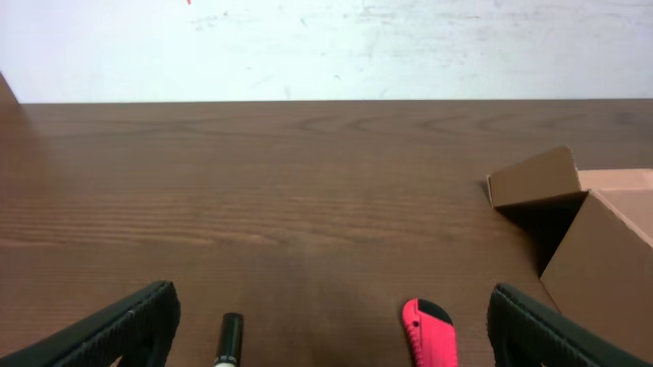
Along the camera's viewing axis, the point at [373, 296] is 276 millimeters out.
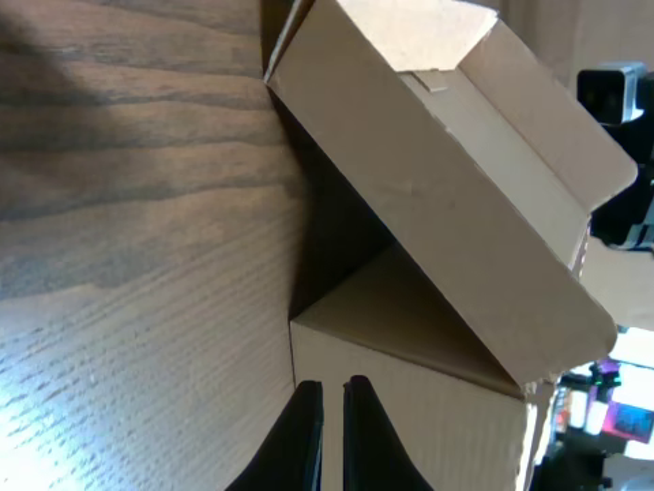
Along the camera's viewing axis, the point at [269, 40] is 157 millimeters out.
